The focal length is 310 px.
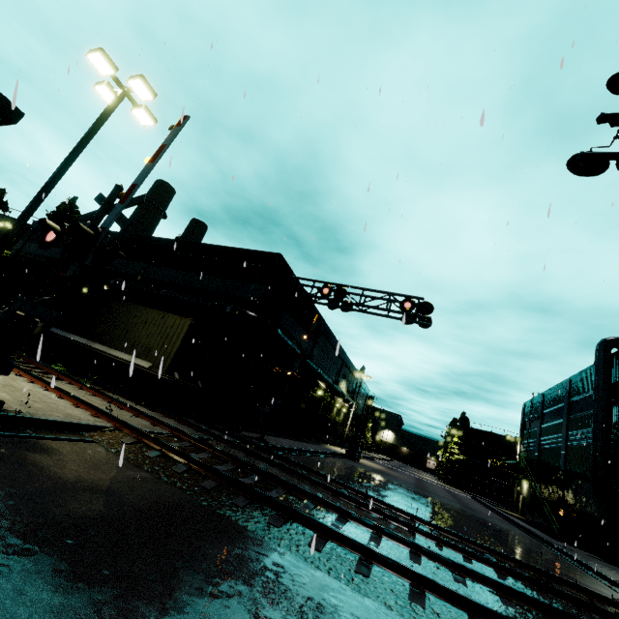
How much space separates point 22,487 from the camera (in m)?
3.99

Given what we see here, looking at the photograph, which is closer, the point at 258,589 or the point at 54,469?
the point at 258,589

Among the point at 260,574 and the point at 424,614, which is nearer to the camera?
the point at 260,574

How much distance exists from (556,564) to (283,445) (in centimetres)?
1378

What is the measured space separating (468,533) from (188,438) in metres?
12.6

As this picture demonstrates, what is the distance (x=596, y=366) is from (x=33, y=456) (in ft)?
111

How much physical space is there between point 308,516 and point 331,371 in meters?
30.6

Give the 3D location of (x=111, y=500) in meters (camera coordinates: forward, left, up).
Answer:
(4.54, 2.90, -2.80)

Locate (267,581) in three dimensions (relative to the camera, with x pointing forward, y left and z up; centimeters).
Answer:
(393, 53, -346)

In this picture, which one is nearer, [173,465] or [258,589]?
[258,589]

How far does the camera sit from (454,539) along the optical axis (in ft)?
33.9

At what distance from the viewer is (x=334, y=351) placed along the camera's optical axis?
35219 mm

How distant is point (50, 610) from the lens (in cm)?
242

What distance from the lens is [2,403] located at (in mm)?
5863

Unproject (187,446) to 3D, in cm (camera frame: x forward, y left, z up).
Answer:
(885, 350, -391)

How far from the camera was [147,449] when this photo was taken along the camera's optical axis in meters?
7.14

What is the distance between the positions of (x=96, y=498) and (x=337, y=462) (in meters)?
21.1

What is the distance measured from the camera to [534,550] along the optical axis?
50.8 feet

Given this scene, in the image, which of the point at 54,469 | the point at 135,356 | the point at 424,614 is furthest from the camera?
the point at 135,356

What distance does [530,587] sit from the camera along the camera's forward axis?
7.71 metres

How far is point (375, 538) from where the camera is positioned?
6.77m

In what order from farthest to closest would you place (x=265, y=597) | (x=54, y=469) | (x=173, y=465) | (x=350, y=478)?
(x=350, y=478)
(x=173, y=465)
(x=54, y=469)
(x=265, y=597)

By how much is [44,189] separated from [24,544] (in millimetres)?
9886
